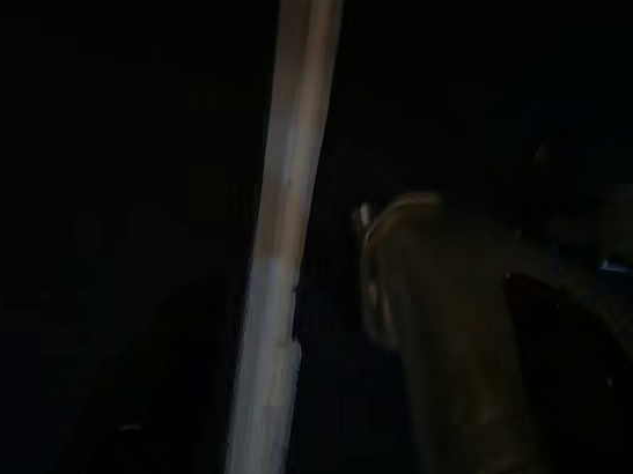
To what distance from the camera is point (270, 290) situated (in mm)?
609

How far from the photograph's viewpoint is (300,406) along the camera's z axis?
660 mm

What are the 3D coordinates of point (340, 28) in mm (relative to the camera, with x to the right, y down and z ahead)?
(28, -241, 543)

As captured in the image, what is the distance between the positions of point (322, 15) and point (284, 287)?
1.081 feet

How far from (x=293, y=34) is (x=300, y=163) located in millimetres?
147

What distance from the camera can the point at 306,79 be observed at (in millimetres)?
556

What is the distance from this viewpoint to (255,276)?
604 mm

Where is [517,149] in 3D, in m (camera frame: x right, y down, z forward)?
(0.254, -0.111, 0.585)

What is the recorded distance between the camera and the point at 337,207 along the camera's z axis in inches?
22.98

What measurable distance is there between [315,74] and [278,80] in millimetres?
44

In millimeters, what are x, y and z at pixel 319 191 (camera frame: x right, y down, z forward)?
(5, -56, 580)

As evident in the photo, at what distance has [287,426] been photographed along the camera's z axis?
0.665m

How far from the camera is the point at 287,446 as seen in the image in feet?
2.209

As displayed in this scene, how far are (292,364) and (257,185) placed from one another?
0.802 feet

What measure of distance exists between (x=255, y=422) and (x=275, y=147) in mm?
377

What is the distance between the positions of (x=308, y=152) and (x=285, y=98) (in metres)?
0.067

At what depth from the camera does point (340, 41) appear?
545 millimetres

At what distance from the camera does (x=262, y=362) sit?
0.634 meters
